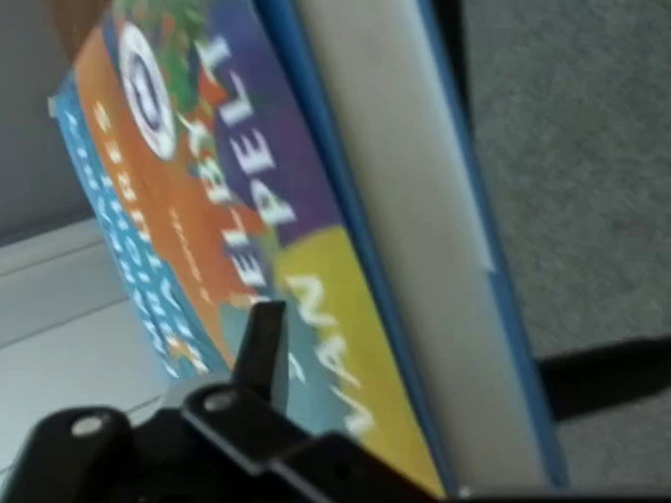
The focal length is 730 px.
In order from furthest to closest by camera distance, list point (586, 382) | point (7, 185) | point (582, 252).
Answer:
point (7, 185) > point (582, 252) > point (586, 382)

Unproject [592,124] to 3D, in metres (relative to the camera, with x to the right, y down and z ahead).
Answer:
(0.249, -0.123, 0.704)

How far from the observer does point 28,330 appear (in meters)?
2.485

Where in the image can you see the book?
(363, 185)

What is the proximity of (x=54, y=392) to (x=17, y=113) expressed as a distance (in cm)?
100.0

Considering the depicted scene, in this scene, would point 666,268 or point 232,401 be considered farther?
point 666,268

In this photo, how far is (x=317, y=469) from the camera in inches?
3.61

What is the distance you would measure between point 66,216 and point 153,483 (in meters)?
2.902

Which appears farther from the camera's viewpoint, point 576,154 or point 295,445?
point 576,154

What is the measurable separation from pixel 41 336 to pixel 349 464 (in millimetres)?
2589

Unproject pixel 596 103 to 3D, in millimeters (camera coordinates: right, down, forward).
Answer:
(248, -141, 693)

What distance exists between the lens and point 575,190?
0.752m

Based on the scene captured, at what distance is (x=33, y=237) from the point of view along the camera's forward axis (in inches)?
109.43

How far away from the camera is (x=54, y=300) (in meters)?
2.596

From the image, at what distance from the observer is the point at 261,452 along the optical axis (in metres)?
0.100

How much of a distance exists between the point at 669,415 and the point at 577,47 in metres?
0.401

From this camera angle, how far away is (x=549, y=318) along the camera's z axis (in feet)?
2.825

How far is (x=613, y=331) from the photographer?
0.784 m
